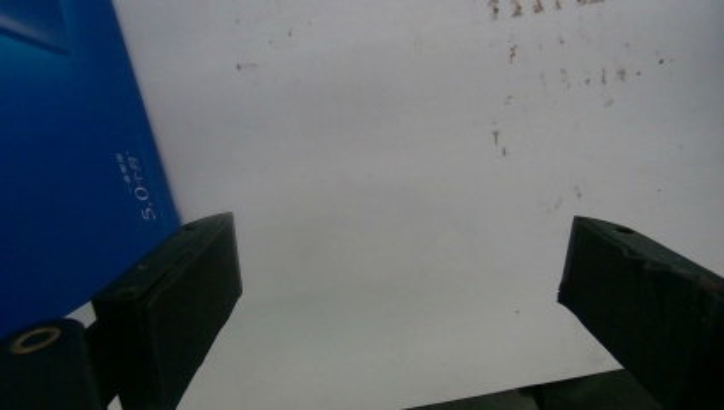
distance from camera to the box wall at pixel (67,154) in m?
0.135m.
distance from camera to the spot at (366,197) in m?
0.212m.
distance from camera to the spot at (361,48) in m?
0.196m.
